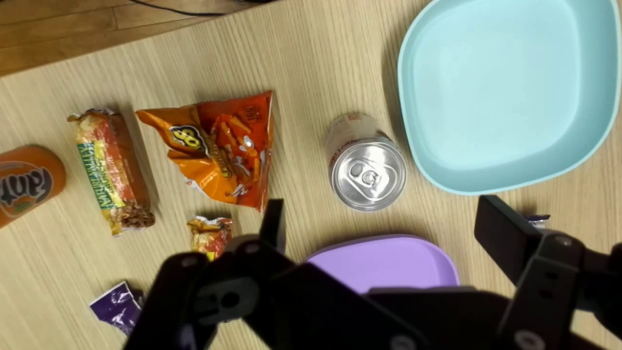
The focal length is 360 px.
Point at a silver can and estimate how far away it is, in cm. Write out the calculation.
Position in the image: (363, 156)
Opposite edges: (328, 167), (401, 156)
Size in pixels = sqrt((401 - 328)**2 + (167 - 156)**2) = 74 px
Real size ~ 5.1 cm
Depth = focal length * real size / size in pixels = 360 * 5.1 / 74 = 24.8 cm
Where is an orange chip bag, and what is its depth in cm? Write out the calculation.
Position in the image: (215, 132)
Opposite edges: (204, 102), (219, 200)
Size in pixels = sqrt((219 - 204)**2 + (200 - 102)**2) = 99 px
Real size ~ 8.8 cm
Depth = focal length * real size / size in pixels = 360 * 8.8 / 99 = 32.0 cm
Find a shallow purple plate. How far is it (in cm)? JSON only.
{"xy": [394, 260], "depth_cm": 39.2}
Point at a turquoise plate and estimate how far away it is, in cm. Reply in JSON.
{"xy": [508, 64], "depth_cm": 32.9}
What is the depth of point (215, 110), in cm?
30.9
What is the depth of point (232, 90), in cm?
33.7
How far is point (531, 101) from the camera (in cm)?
34.0
